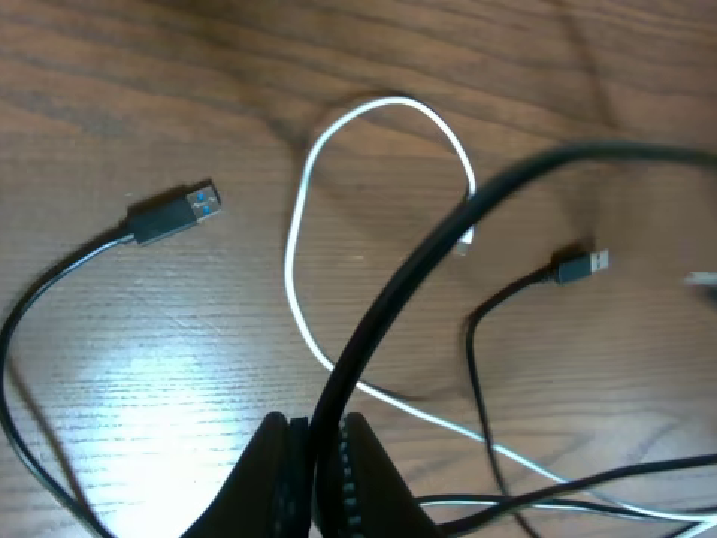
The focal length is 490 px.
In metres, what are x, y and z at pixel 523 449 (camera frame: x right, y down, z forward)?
(0.108, 0.118, 0.328)

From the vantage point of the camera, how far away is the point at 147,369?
223 millimetres

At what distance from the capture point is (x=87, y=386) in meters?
0.214

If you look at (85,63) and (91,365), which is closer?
(85,63)

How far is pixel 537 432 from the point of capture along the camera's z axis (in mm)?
329

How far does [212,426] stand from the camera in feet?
0.794

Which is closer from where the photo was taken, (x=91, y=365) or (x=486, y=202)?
(x=91, y=365)

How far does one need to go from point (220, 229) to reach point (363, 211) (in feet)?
0.237

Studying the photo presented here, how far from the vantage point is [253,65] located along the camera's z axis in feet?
0.697

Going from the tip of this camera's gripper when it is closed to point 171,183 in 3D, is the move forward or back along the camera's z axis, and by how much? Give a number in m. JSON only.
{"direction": "forward", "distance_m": 0.115}

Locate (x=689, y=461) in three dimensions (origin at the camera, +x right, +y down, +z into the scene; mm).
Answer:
(257, 150, 398)

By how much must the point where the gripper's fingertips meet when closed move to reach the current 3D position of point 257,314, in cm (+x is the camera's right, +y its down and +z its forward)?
(-4.1, -1.1, 14.4)

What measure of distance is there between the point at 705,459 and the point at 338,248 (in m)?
0.364

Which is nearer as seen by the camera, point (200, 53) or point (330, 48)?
point (200, 53)

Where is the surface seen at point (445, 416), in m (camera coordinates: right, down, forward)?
(0.052, 0.089, 0.297)

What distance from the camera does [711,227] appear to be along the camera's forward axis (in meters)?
0.348

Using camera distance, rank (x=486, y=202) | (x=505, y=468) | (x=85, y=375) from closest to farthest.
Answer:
(x=85, y=375)
(x=486, y=202)
(x=505, y=468)

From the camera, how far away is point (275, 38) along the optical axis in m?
0.214

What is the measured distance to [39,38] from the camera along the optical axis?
7.06 inches

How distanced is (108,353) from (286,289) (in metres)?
0.088

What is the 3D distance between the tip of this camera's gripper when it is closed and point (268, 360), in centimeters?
15.6

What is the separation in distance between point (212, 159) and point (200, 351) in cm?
9.2

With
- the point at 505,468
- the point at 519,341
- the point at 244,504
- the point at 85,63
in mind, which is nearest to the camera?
the point at 244,504

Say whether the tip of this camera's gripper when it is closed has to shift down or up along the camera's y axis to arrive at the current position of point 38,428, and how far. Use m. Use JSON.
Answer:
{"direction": "down", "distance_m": 0.039}

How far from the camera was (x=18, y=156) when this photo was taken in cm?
18.5

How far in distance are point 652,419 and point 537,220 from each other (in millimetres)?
193
